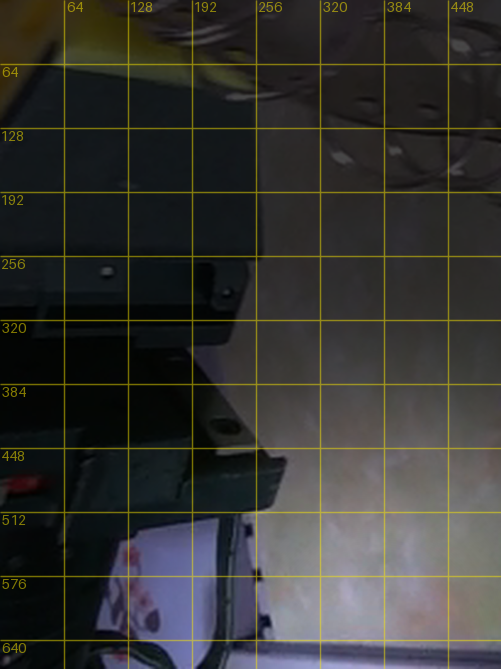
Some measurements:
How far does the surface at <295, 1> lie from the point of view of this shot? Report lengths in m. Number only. 0.127
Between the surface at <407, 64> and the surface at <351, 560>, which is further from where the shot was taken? surface at <351, 560>
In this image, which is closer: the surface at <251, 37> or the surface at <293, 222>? surface at <251, 37>
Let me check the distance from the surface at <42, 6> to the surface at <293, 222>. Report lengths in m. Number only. 0.401
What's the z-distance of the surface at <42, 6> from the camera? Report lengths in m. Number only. 0.158
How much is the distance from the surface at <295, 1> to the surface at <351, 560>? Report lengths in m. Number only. 0.453
